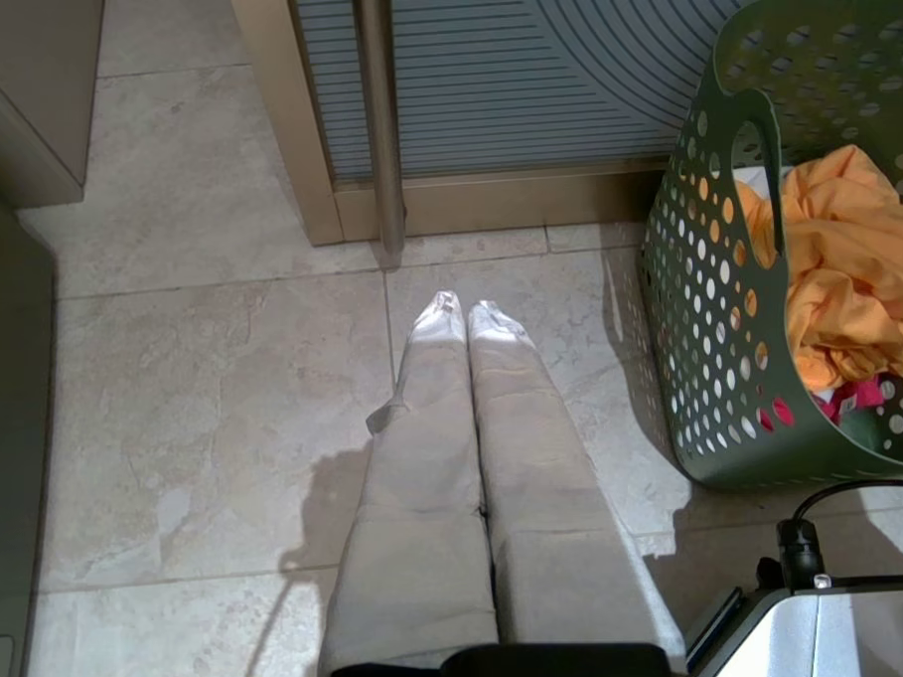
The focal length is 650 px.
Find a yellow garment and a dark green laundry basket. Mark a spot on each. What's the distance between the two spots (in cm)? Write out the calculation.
Yellow garment: pixel (866, 250), depth ≈ 58.1 cm
Dark green laundry basket: pixel (902, 78), depth ≈ 60.0 cm
Difference across the image ≈ 17.2 cm
Depth difference = 60.0 − 58.1 = 1.9 cm
Distance = √(difference across the image² + depth difference²) = √(17.2² + 1.9²) = 17.3 cm
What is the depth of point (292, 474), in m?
0.717
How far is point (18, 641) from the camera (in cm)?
64.4
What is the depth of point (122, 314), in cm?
77.9
